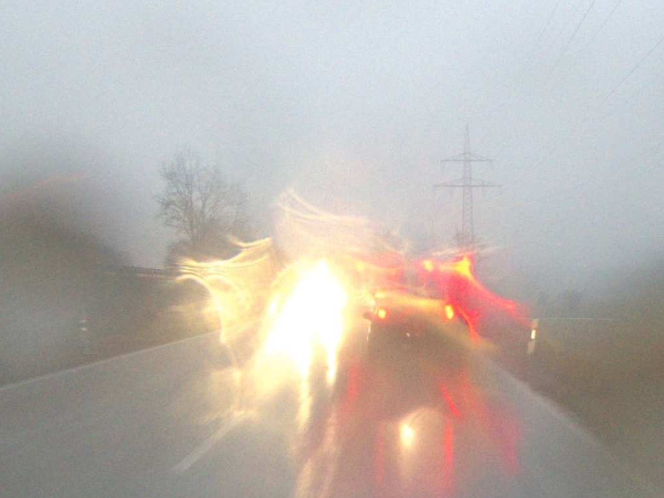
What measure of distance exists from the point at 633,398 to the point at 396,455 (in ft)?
16.9

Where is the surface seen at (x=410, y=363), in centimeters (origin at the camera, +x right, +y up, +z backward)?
(127, -177, -1717)

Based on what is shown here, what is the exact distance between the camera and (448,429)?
1706 centimetres

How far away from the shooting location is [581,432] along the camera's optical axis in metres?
11.6

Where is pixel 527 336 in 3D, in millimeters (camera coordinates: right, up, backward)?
(4248, -1791, -22765)

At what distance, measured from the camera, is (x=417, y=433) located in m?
17.1

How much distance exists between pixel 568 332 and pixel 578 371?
5.64m

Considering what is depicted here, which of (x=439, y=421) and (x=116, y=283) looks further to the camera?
(x=116, y=283)

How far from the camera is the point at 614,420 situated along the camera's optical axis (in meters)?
11.6

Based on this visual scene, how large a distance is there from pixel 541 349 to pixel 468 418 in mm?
6108

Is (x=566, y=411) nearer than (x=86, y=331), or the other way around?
(x=566, y=411)

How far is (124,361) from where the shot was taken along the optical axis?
22883 millimetres

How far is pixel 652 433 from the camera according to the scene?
1048 centimetres

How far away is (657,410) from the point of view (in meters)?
11.6

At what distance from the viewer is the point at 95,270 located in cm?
2302

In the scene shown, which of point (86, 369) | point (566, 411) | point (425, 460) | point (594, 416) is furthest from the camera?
point (86, 369)

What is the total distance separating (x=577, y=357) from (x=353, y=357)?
13.1ft

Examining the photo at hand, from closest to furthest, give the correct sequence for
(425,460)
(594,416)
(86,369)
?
1. (594,416)
2. (425,460)
3. (86,369)

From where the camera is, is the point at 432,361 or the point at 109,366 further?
the point at 109,366

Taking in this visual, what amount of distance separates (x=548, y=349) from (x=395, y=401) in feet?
21.4

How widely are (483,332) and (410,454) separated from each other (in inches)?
87.3

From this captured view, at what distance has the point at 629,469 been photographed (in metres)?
9.17

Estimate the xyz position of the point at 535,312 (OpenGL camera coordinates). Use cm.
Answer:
(440, -132, -2280)
